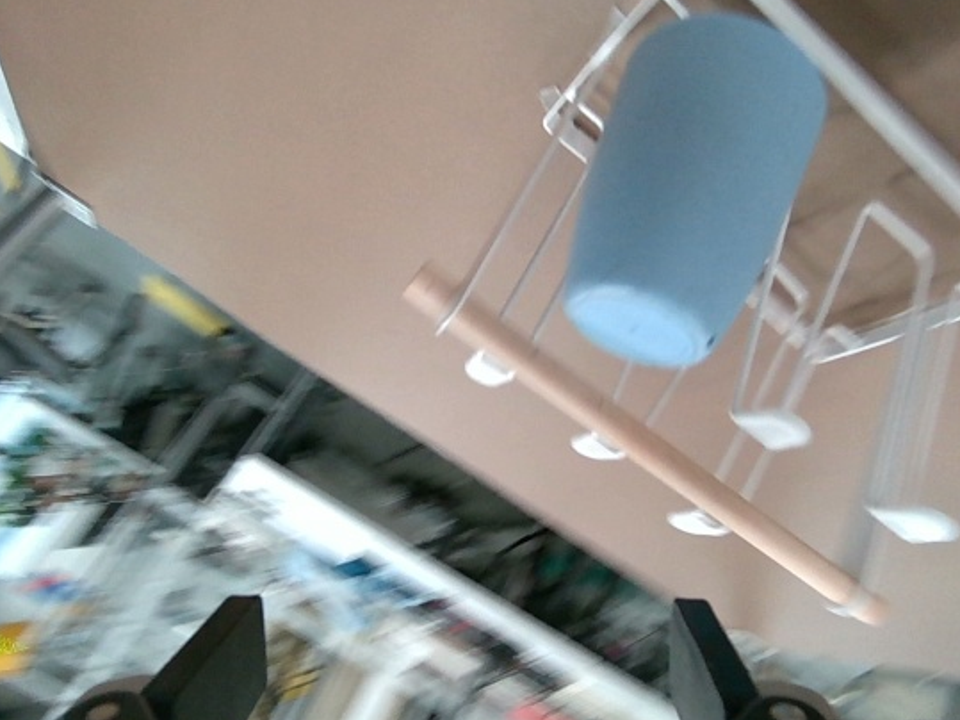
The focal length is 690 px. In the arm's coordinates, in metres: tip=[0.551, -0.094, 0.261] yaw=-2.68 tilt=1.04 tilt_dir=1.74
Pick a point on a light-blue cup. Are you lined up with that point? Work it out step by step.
Light-blue cup: pixel (693, 191)
Spot straight below the gripper: (631, 303)
Gap right in the picture ≈ 0.004 m
Gap up in the picture ≈ 0.017 m
Picture right, in the arm's axes = (cos(yaw), sin(yaw)) = (cos(-2.68), sin(-2.68)) = (-0.895, -0.445)
Picture up, in the arm's axes = (-sin(yaw), cos(yaw)) = (0.445, -0.895)
Move = gap right * picture right + gap up * picture up = 0.004 * (-0.895, -0.445) + 0.017 * (0.445, -0.895) = (0.004, -0.017) m
Goal = tip + move = (0.551, -0.094) + (0.004, -0.017) = (0.555, -0.111) m
Distance to move = sqrt(0.004^2 + (-0.017)^2) = 0.017 m
Lined up (within 0.02 m)? 0.017 < 0.02, so yes
